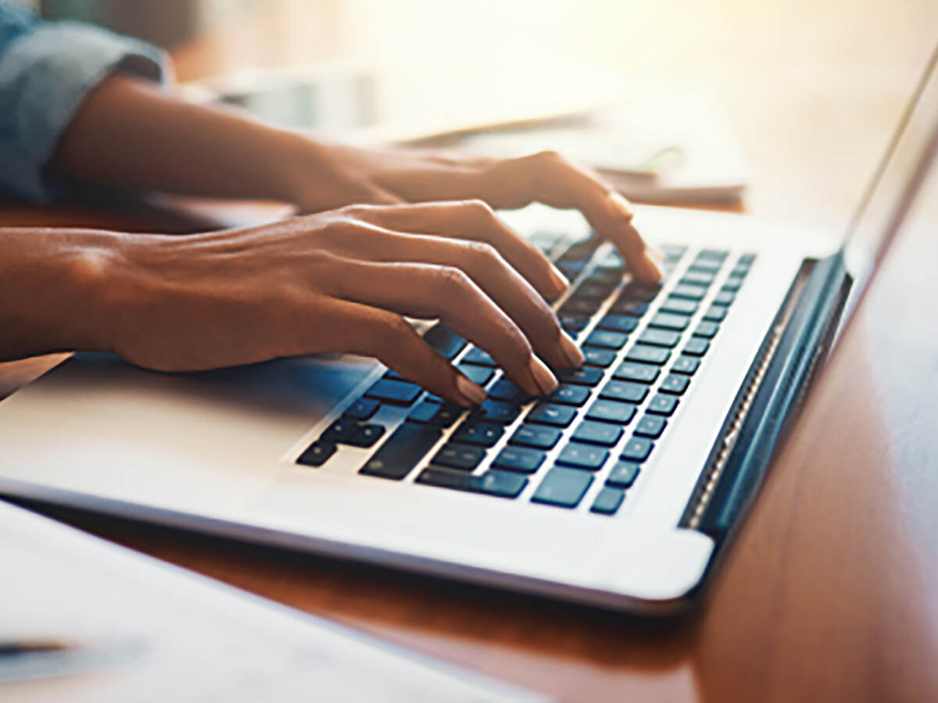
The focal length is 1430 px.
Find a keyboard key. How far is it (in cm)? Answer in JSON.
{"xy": [475, 482], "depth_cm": 51.1}
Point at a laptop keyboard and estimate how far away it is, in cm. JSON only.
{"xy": [578, 409], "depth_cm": 56.2}
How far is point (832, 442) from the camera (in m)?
0.560
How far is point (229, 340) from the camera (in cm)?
58.5
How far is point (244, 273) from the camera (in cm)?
59.9
